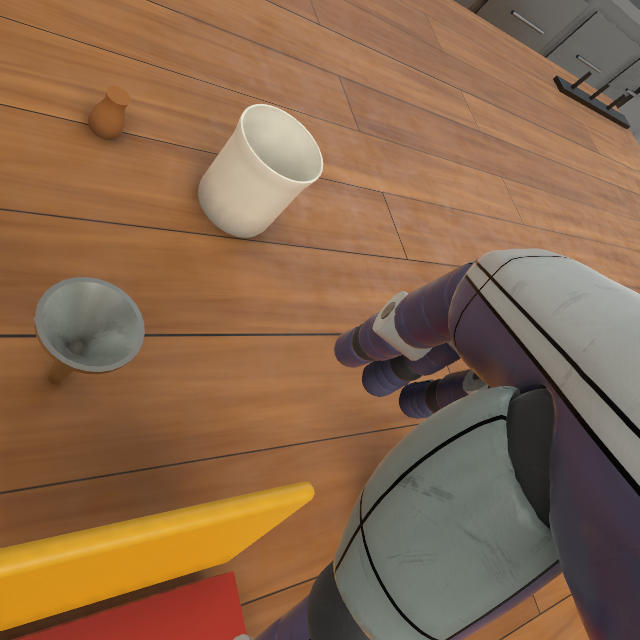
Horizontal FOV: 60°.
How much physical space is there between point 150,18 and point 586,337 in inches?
33.36

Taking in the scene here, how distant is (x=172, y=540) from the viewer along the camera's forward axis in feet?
0.979

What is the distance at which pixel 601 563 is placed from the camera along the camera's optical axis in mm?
60

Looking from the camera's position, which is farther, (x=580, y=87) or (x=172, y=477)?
(x=580, y=87)

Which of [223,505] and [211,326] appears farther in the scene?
[211,326]

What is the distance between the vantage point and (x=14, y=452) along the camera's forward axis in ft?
1.411

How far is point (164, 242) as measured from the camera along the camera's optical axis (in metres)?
0.606

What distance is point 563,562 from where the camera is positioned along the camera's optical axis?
0.069 metres

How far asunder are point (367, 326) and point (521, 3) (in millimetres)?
3235

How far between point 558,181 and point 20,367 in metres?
1.394

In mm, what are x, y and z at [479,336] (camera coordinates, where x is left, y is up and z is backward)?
(-31, -3, -106)

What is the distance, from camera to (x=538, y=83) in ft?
5.772

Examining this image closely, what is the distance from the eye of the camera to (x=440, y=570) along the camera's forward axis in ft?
0.262

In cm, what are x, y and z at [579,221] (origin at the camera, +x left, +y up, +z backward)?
(-66.9, 25.4, -141.7)

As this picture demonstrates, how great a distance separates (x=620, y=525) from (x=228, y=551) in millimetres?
373

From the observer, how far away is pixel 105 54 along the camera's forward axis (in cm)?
68.0

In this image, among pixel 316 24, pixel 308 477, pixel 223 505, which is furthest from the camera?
pixel 316 24

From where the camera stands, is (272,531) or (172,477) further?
(272,531)

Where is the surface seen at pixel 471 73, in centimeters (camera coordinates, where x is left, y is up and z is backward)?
(-39.5, 64.2, -143.1)

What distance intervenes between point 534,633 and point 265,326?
500 millimetres

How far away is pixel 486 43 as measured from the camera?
162.2cm

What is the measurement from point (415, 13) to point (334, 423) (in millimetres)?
1186

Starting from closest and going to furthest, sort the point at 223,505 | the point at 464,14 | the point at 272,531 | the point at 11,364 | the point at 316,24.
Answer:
the point at 223,505 < the point at 11,364 < the point at 272,531 < the point at 316,24 < the point at 464,14
